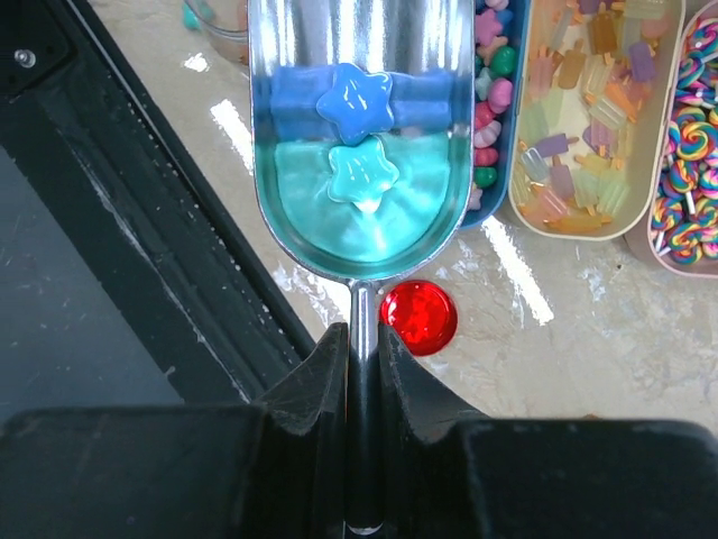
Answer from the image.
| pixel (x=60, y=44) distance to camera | 34.1 centimeters. |
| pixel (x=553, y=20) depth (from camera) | 31.7 centimeters. |
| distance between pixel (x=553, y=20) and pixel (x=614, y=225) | 15.5 centimeters. |
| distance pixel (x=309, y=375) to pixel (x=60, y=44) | 39.0 centimeters. |
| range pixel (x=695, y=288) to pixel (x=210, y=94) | 42.6 centimeters. |
